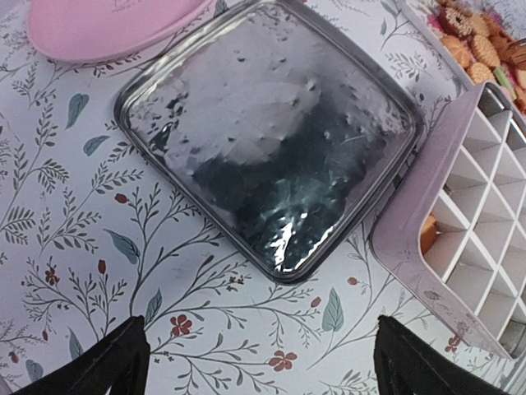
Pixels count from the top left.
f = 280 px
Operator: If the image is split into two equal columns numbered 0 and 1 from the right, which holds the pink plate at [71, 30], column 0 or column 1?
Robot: column 1
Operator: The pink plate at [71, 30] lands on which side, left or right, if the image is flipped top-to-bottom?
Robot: left
